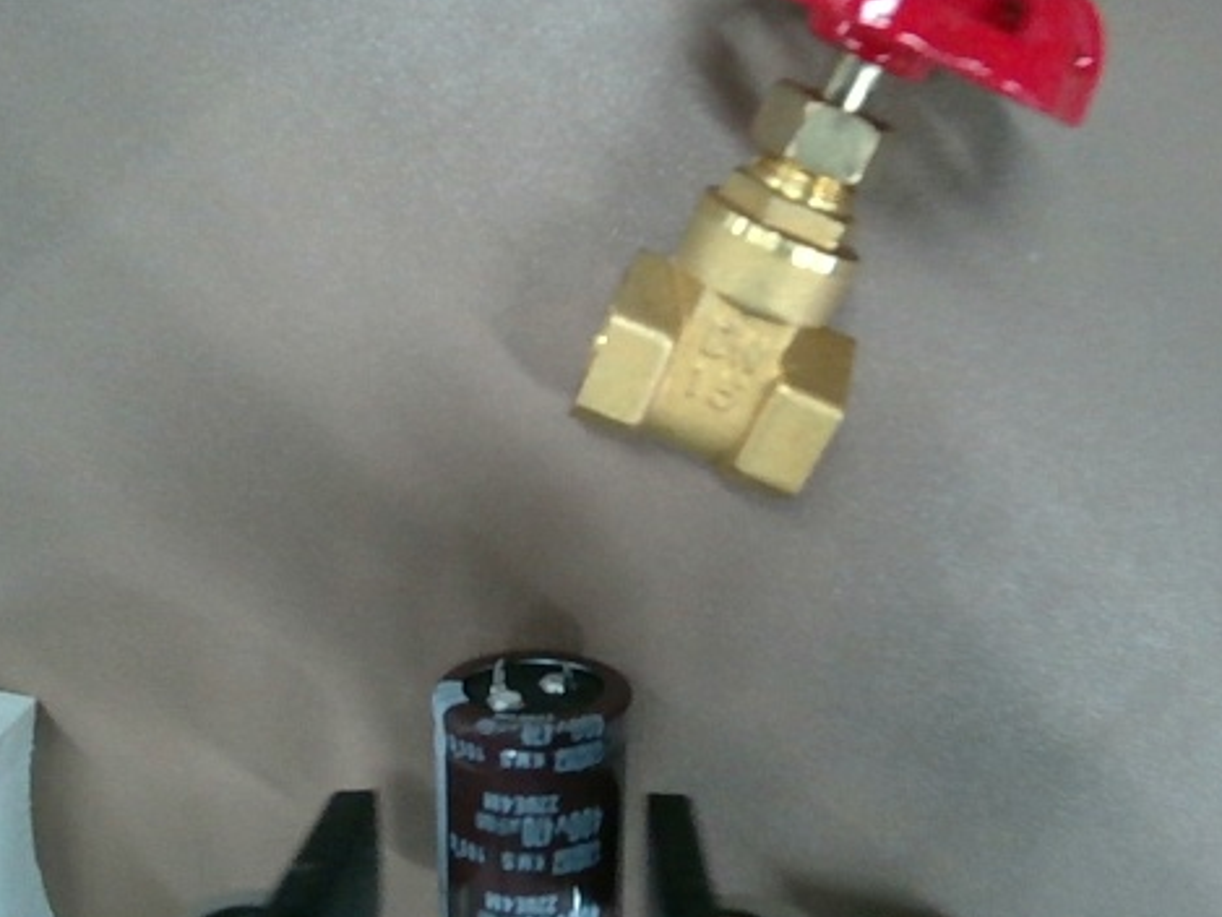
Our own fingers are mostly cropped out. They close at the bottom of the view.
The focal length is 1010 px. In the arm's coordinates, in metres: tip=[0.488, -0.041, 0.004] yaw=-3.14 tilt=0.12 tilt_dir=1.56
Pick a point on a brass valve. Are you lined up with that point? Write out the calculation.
Brass valve: pixel (733, 360)
Spot straight below the gripper: (507, 885)
Gap right in the picture ~ 0.033 m
Gap up in the picture ~ 0.085 m
Picture right, in the arm's axes = (cos(yaw), sin(yaw)) = (cos(-3.14), sin(-3.14)) = (-1.000, -0.002)
Picture up, in the arm's axes = (-sin(yaw), cos(yaw)) = (0.002, -1.000)
Move = gap right * picture right + gap up * picture up = 0.033 * (-1.000, -0.002) + 0.085 * (0.002, -1.000) = (-0.033, -0.085) m
Goal = tip + move = (0.488, -0.041) + (-0.033, -0.085) = (0.455, -0.126) m
Distance to move = sqrt((-0.033)**2 + (-0.085)**2) = 0.091 m
Lined up (within 0.02 m)? 0.091 >= 0.02, so no
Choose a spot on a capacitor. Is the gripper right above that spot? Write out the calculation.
Capacitor: pixel (530, 824)
Spot straight below the gripper: (507, 885)
Gap right in the picture ~ 0.005 m
Gap up in the picture ~ 0.023 m
Picture right, in the arm's axes = (cos(yaw), sin(yaw)) = (cos(-3.14), sin(-3.14)) = (-1.000, -0.002)
Picture up, in the arm's axes = (-sin(yaw), cos(yaw)) = (0.002, -1.000)
Move = gap right * picture right + gap up * picture up = 0.005 * (-1.000, -0.002) + 0.023 * (0.002, -1.000) = (-0.005, -0.023) m
Goal = tip + move = (0.488, -0.041) + (-0.005, -0.023) = (0.483, -0.064) m
Distance to move = sqrt((-0.005)**2 + (-0.023)**2) = 0.024 m
Lined up (within 0.02 m)? 0.024 >= 0.02, so no
